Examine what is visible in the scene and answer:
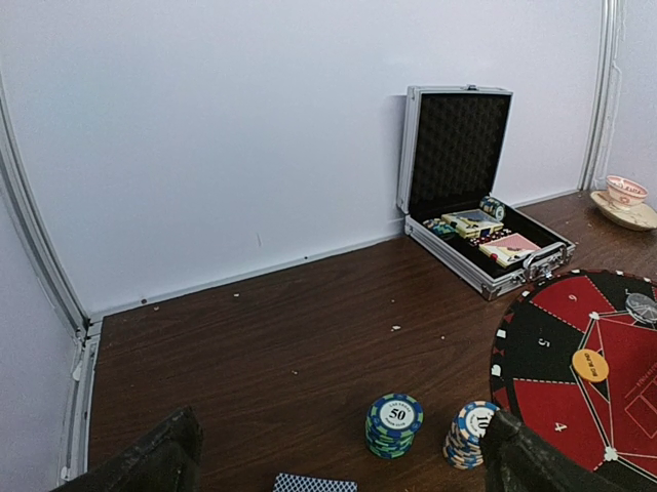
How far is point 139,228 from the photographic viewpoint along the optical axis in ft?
1.359

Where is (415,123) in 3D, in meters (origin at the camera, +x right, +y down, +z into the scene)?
(0.110, -0.189, 0.459)

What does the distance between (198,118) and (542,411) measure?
0.504 metres

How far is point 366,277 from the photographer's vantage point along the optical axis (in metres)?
0.475

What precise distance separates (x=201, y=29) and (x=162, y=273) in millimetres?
335

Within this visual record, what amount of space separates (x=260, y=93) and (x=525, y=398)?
1.518 ft

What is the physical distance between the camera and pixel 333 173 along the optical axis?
49.7 cm

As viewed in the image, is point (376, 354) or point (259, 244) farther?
point (259, 244)

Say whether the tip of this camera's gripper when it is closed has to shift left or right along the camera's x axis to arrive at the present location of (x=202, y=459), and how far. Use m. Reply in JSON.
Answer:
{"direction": "left", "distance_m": 0.120}

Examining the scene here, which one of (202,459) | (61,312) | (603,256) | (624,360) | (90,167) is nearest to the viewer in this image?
(202,459)

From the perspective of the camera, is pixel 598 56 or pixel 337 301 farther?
pixel 598 56

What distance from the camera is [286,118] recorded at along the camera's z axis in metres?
0.430

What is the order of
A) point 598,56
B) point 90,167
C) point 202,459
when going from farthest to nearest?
1. point 598,56
2. point 90,167
3. point 202,459

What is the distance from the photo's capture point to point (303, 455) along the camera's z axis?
260mm

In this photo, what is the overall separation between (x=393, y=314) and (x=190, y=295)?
27.7cm

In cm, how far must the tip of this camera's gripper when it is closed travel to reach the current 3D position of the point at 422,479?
20.4

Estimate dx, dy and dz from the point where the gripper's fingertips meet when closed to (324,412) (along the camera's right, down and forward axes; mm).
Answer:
(-13, 92, 205)

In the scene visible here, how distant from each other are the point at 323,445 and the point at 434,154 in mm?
435

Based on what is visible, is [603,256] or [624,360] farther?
[603,256]

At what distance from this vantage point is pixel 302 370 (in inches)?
13.50

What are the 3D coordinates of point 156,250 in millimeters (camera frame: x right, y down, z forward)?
(-254, -8, 438)

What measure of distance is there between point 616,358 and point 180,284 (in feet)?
1.957

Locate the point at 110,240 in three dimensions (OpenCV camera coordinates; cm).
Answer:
(-31.2, -2.2, 40.3)

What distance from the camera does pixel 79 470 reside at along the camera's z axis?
0.720 ft

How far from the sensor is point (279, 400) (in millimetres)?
311

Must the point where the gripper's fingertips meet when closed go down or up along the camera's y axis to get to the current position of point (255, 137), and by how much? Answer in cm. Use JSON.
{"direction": "up", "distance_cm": 20.8}

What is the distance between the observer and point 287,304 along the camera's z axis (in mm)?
432
